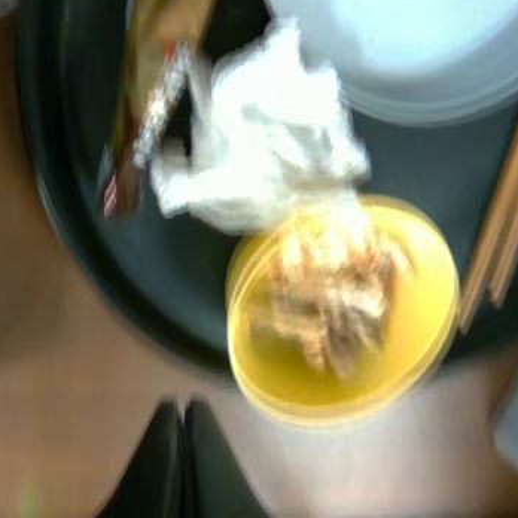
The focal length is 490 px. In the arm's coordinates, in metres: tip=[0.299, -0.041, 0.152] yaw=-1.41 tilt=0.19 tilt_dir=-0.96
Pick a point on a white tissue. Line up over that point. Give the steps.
White tissue: pixel (279, 160)
Where the gripper would land: (135, 207)
Error right in the picture: about 0.060 m
Error up in the picture: about 0.027 m
Picture right, in the arm's axes = (cos(yaw), sin(yaw)) = (cos(-1.41), sin(-1.41)) = (0.160, -0.987)
Picture up, in the arm's axes = (-sin(yaw), cos(yaw)) = (0.987, 0.160)
Move = error right * picture right + error up * picture up = 0.060 * (0.160, -0.987) + 0.027 * (0.987, 0.160) = (0.036, -0.055) m
Goal = tip + move = (0.299, -0.041) + (0.036, -0.055) = (0.335, -0.096) m
Length of the move = sqrt(0.036^2 + (-0.055)^2) = 0.066 m
Lined up before the move (within 0.02 m)? 0.066 >= 0.02, so no
